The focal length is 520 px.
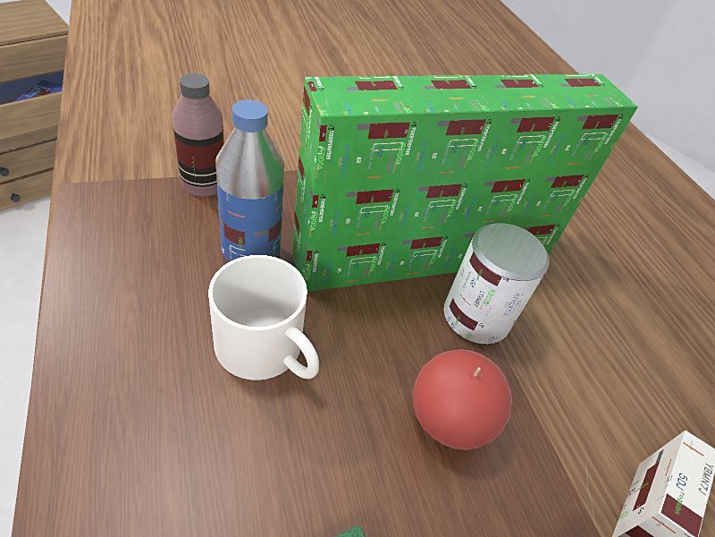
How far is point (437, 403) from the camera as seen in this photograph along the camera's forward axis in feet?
1.391

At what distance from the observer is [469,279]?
1.641ft

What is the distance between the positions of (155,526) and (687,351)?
562 millimetres

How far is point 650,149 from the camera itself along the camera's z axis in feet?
2.845

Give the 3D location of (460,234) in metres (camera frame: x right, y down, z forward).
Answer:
(0.110, -0.037, 0.561)

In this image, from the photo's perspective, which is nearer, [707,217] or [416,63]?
[707,217]

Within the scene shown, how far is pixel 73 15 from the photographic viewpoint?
0.891 meters

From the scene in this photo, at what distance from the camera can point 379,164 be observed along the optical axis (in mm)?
456

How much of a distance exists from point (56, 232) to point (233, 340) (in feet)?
0.895

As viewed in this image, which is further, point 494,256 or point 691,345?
point 691,345

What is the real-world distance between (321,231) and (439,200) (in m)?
0.119

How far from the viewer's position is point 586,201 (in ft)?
2.442

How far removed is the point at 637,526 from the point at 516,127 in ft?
1.109

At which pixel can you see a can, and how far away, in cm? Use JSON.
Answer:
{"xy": [494, 282], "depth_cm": 47.8}

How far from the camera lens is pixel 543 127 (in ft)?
1.568

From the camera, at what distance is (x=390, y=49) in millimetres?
976

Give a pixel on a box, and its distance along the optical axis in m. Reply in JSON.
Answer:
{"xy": [441, 166], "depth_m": 0.479}

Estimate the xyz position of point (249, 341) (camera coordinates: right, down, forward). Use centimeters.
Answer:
(-9.0, 6.1, 43.7)

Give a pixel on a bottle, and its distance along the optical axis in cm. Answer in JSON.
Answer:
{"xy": [197, 135], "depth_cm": 57.4}

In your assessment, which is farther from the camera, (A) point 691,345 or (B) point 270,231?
(A) point 691,345
